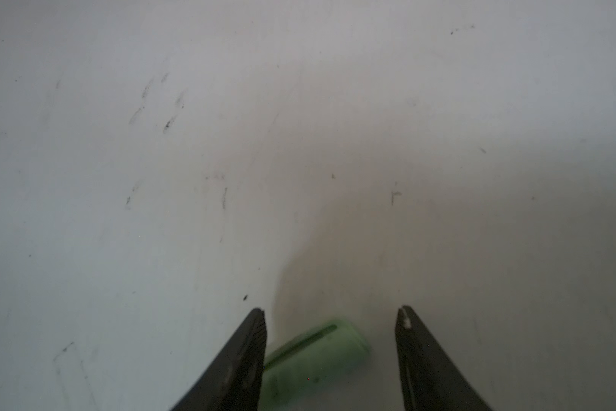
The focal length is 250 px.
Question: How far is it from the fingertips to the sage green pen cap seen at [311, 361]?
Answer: 15 mm

